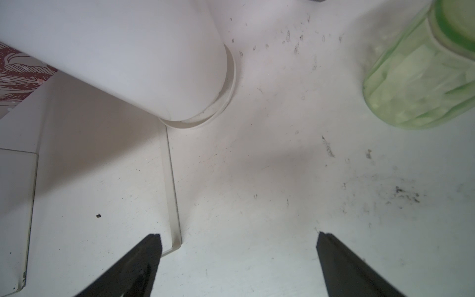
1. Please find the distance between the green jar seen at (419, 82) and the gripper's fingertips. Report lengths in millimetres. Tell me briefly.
My estimate: 149 mm.
